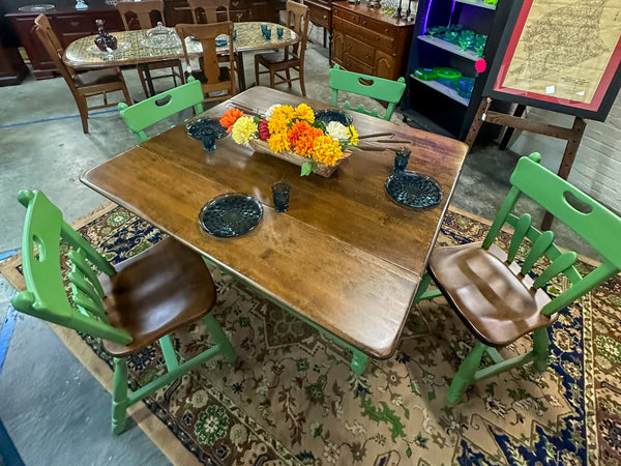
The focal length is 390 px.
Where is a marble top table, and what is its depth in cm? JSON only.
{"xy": [150, 53], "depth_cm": 288.9}
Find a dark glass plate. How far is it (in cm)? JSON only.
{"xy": [231, 214], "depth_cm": 127.9}
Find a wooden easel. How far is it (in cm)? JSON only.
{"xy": [530, 127], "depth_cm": 205.9}
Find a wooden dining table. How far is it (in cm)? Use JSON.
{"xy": [320, 227], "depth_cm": 124.8}
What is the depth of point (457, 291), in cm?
137.4
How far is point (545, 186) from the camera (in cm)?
128.5
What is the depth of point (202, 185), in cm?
140.3
